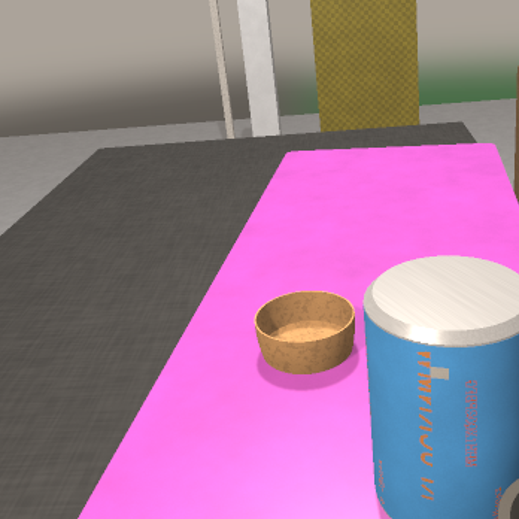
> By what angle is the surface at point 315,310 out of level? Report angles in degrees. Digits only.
83
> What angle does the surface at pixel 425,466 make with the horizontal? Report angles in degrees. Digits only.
90
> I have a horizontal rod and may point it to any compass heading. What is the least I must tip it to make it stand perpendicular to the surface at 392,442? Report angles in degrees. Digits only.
0
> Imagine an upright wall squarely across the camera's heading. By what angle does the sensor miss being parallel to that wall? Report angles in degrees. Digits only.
25
